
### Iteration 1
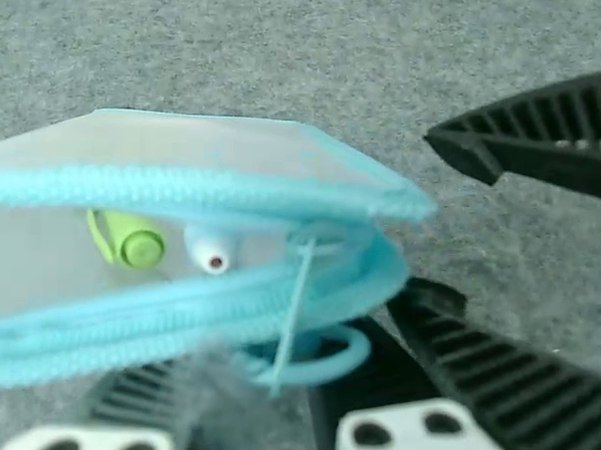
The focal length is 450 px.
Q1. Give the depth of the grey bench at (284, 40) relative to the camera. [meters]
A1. Roughly 0.290 meters from the viewpoint.

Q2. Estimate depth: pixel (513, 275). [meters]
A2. Pixel (513, 275) sits about 0.222 meters away.

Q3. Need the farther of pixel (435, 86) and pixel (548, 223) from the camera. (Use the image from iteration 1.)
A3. Pixel (435, 86) is the more distant one.


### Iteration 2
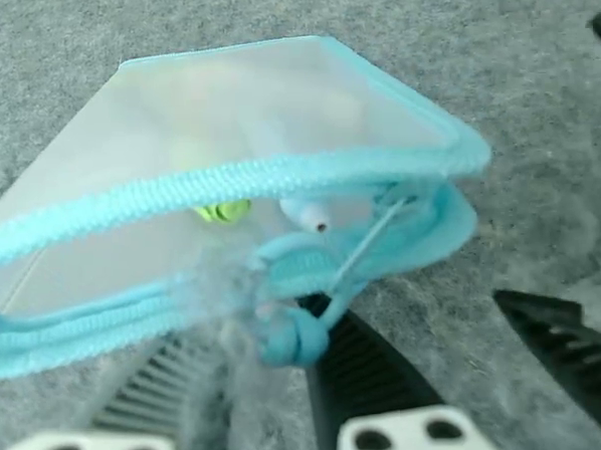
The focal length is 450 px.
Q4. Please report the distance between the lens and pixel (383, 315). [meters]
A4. It's roughly 0.205 meters from the lens.

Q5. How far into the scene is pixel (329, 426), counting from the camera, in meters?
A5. 0.081 meters or so.

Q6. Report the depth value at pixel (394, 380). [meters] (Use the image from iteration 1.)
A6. The camera is 0.089 meters from pixel (394, 380).

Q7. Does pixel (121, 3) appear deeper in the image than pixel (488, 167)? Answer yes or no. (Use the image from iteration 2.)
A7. Yes.

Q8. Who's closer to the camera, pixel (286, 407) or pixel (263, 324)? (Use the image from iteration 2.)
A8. The closer one is pixel (263, 324).

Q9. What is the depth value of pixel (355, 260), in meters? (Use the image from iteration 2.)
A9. Pixel (355, 260) sits about 0.118 meters away.

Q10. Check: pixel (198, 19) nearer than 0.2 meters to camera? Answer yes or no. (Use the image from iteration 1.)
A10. No.

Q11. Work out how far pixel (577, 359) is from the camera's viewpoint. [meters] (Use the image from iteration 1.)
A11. Somewhere near 0.205 meters.

